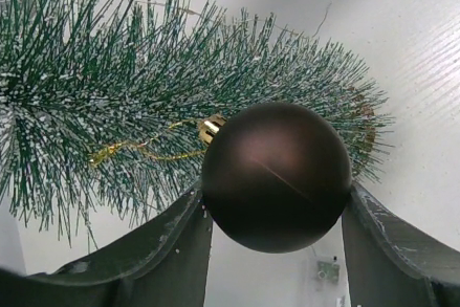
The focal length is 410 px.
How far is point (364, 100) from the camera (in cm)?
35.7
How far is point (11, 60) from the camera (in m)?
0.152
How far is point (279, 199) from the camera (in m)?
0.119
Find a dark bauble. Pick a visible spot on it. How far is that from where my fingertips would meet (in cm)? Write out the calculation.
Where the fingertips would meet: pixel (280, 190), depth ≈ 14.9 cm
Dark bauble: pixel (276, 165), depth ≈ 11.9 cm
Forward = object depth - fingertip depth = 11.9 - 14.9 = -3.0 cm
Right of the fingertips ≈ -0.1 cm
Down from the fingertips ≈ -1.1 cm
Total distance = √(forward² + right² + down²) = √((-3.0)² + (-0.1)² + (-1.1)²) = 3.2 cm
